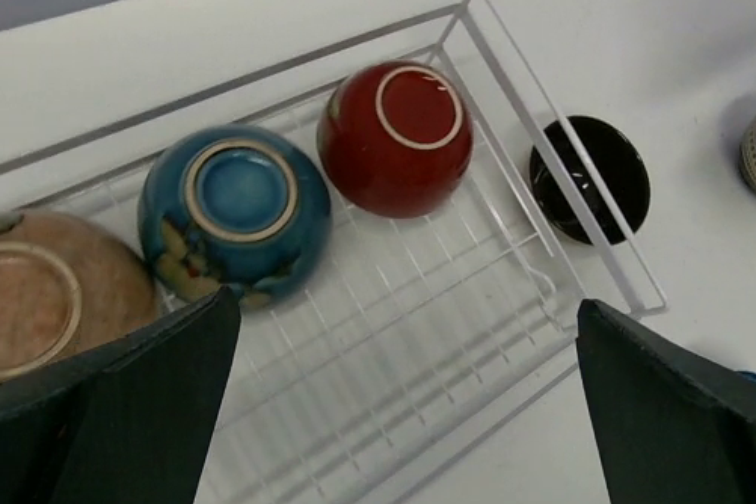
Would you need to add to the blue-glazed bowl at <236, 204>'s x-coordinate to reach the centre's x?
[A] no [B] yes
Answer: [B] yes
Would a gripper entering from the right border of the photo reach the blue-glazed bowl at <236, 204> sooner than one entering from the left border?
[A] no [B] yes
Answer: [A] no
